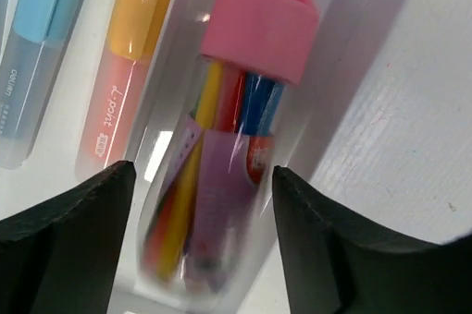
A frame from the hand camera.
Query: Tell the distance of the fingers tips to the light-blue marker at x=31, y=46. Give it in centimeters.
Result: About 9.9 centimeters
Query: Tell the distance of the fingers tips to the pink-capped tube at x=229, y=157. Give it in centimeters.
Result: About 1.8 centimeters
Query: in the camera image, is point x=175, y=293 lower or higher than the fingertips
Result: Lower
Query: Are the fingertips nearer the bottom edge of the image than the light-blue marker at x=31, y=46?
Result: Yes
